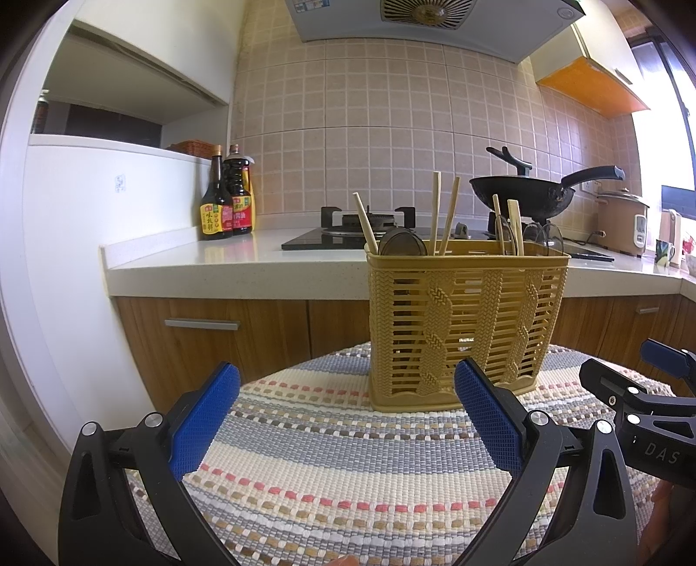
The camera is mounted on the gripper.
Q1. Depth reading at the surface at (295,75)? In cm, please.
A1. 73.8 cm

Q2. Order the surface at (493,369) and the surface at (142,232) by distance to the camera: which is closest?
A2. the surface at (493,369)

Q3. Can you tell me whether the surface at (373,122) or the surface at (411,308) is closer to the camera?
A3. the surface at (411,308)

